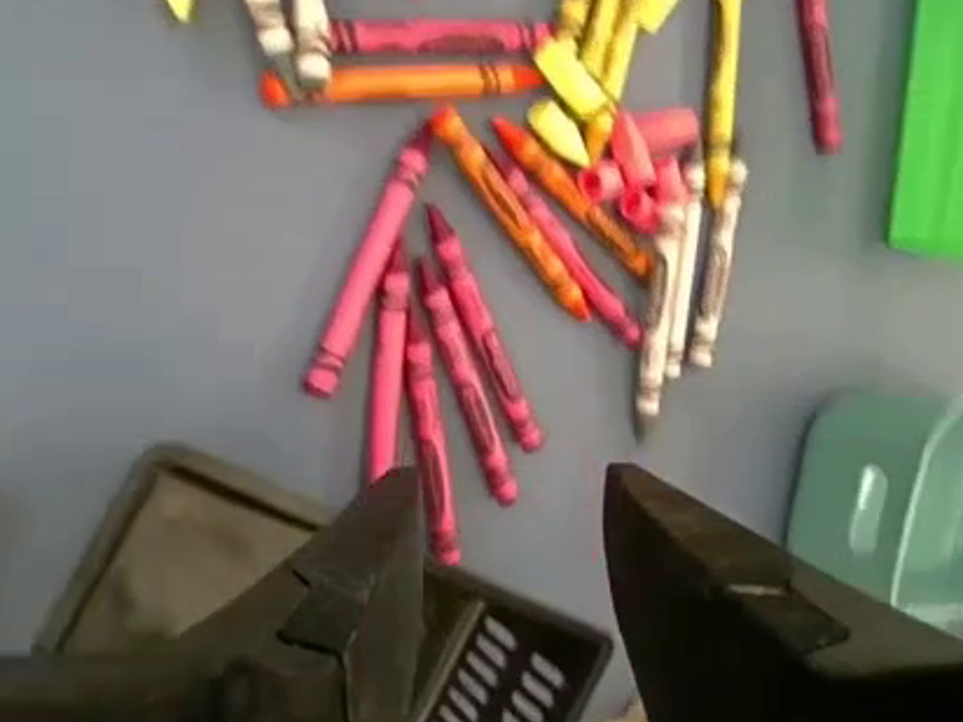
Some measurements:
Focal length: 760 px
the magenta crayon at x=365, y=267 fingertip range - 0.136 m.
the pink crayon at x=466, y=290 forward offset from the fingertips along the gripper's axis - 0.145 m.
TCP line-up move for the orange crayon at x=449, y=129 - Left: 0.007 m and up: 0.047 m.
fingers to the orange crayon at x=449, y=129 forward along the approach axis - 0.147 m.
